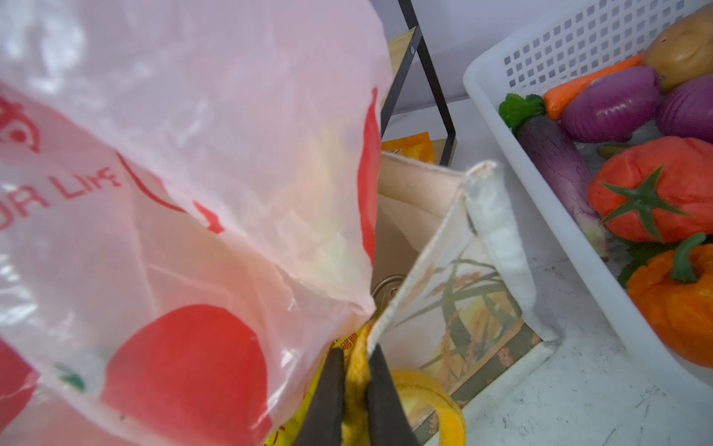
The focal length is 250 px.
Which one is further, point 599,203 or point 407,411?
point 599,203

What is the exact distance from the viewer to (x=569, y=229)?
16.8 centimetres

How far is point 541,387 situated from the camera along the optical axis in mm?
213

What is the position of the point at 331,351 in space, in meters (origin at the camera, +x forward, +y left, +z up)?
(0.088, 0.007, -0.044)

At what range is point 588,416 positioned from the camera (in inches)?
7.48

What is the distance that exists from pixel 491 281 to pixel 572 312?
0.155m

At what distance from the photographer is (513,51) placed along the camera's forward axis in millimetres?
295

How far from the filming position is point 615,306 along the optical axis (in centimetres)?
13.8

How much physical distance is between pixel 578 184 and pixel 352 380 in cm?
28.2

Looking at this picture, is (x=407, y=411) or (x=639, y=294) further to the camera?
(x=639, y=294)

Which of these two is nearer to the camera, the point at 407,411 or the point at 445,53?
the point at 407,411

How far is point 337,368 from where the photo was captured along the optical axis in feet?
0.257

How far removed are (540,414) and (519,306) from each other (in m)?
0.099

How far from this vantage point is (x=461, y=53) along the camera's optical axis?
16.30 inches

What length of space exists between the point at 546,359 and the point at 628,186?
147 mm

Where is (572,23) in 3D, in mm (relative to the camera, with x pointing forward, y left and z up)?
(276, -245, 199)

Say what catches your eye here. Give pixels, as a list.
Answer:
- yellow-orange handle (424, 390)

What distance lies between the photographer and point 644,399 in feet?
0.589
